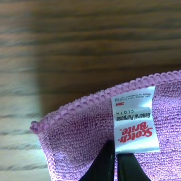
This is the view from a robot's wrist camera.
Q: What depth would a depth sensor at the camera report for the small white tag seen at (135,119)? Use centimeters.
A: 8.5
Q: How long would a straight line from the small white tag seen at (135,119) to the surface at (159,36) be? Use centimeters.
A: 4.4
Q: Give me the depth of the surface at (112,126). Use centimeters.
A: 8.6
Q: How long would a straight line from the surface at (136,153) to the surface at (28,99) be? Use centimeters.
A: 6.7
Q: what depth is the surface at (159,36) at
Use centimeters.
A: 7.5
